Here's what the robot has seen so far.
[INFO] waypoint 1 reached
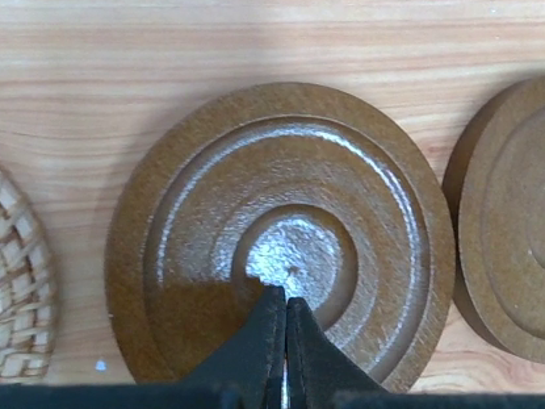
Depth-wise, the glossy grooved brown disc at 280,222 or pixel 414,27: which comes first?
Pretty sure it's the glossy grooved brown disc at 280,222.

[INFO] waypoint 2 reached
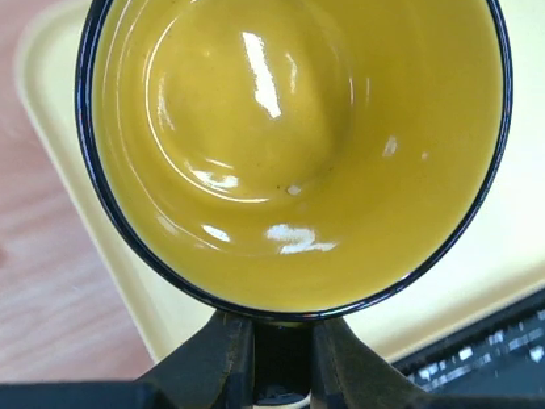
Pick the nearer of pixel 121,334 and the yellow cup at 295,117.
The yellow cup at 295,117 is nearer the lens.

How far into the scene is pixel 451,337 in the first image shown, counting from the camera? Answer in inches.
Roughly 7in from the viewpoint.

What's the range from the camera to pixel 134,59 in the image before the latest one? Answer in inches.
Pixel 134,59 in the image before the latest one sits about 6in away.

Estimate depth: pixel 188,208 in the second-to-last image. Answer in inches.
Approximately 5in.

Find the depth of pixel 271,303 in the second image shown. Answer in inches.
I'd say 4in.

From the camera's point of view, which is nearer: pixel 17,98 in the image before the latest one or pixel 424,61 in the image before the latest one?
It's pixel 17,98 in the image before the latest one.

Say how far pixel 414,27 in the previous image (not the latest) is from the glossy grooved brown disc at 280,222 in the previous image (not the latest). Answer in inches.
Around 3in.

